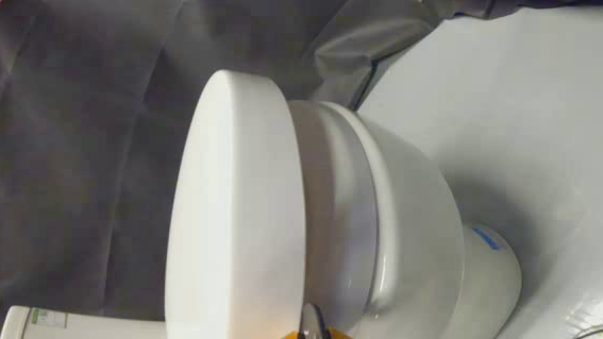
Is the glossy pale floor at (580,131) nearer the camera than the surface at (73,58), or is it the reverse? glossy pale floor at (580,131)
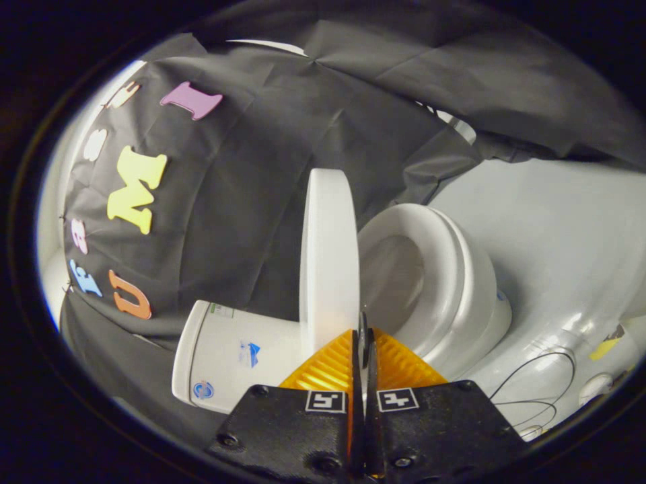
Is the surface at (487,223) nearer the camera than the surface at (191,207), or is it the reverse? surface at (487,223)
